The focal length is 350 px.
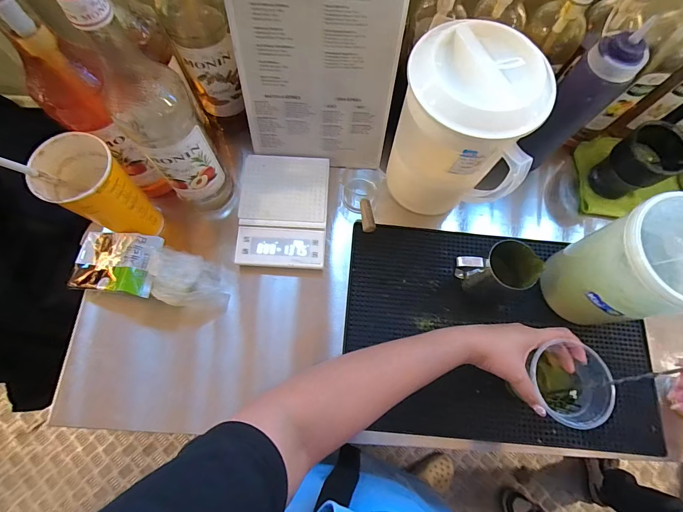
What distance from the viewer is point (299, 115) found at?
0.499m

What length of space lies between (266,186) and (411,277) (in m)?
0.264

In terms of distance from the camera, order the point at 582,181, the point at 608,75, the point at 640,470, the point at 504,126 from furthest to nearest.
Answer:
the point at 640,470 → the point at 582,181 → the point at 608,75 → the point at 504,126

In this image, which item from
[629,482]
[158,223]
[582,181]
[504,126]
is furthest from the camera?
[629,482]

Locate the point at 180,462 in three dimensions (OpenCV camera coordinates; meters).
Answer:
(-0.106, 0.136, 0.229)

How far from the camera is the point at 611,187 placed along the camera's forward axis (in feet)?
1.852

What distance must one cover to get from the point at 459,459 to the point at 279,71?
1.261m

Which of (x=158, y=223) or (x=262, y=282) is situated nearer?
(x=158, y=223)

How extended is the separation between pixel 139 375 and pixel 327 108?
4.625 feet

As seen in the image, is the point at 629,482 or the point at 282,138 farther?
the point at 629,482

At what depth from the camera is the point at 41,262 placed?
825 millimetres

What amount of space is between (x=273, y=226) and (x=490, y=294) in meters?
0.339

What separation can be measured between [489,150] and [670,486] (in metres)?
1.475

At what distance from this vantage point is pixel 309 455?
29.7 cm

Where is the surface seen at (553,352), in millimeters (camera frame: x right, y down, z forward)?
(270, 122, 442)

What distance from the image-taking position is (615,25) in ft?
1.424

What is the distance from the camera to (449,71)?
14.55 inches

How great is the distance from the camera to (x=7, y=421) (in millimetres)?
1040

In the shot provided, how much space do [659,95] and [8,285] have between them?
1263 mm

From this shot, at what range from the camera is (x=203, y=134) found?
420 millimetres

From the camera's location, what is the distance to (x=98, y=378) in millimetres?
1278

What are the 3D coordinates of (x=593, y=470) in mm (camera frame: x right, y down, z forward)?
(824, 704, 1137)

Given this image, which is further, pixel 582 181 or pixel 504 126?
pixel 582 181
